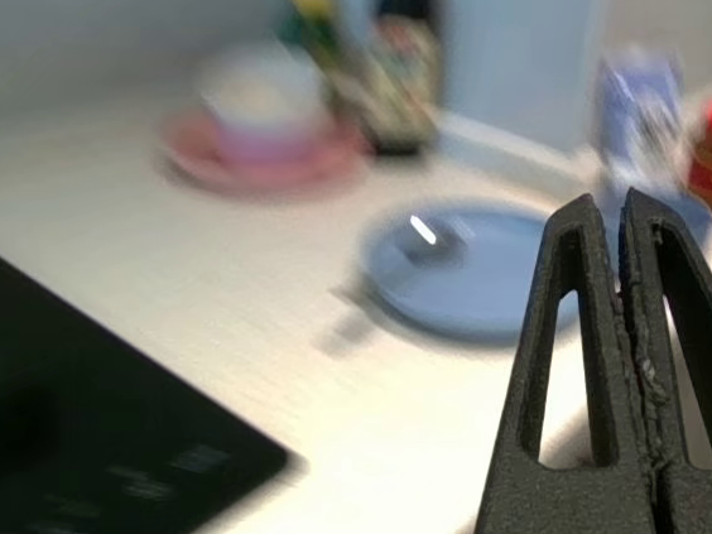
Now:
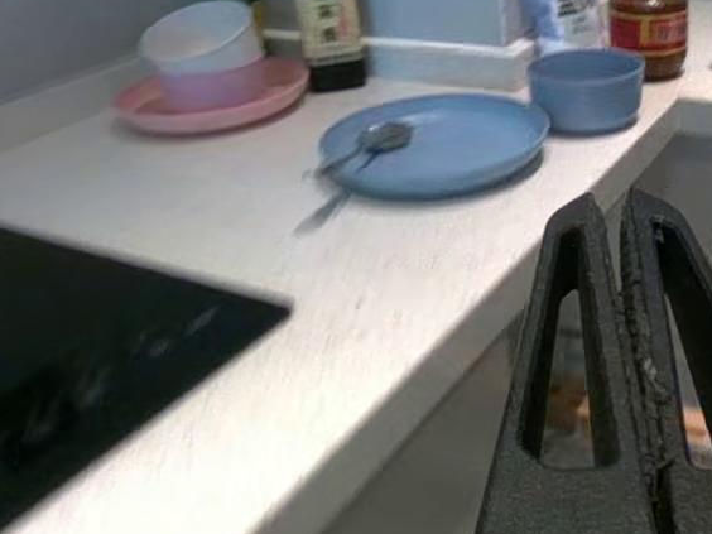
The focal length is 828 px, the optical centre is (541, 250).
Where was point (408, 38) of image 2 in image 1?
[479, 129]
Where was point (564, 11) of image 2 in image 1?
[643, 136]
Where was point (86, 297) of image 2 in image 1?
[84, 392]
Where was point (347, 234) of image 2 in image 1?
[376, 366]
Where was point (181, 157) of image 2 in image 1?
[218, 217]
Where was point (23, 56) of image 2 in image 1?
[81, 72]
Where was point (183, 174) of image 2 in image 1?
[217, 241]
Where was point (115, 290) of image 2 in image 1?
[116, 390]
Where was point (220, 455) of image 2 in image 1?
out of view
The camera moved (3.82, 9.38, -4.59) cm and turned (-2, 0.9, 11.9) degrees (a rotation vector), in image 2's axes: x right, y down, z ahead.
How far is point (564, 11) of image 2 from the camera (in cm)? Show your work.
In image 1: (643, 136)
Lens distortion: small
With the camera's turn undone = (643, 136) rotated by (2, -0.9, -11.9) degrees = (602, 89)
Parallax in y = 89 - 11 = 78 px
Pixels from centre = 89 - 250 = -161 px
Depth = (focal length * move down - pixels from centre * move ahead) / parallax = (828 * 9.38 - (-161) * (-4.59)) / 78 = (7766.64 - 738.99) / 78 = 7027.65 / 78 = 90.1 cm
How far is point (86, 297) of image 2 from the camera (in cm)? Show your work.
In image 1: (84, 392)
Lens distortion: small
With the camera's turn undone = (84, 392) rotated by (2, -0.9, -11.9) degrees = (107, 456)
Parallax in y = 456 - 297 = 159 px
Pixels from centre = 456 - 250 = 206 px
Depth = (focal length * move down - pixels from centre * move ahead) / parallax = (828 * 9.38 - 206 * (-4.59)) / 159 = (7766.64 - (-945.54)) / 159 = 8712.18 / 159 = 54.8 cm
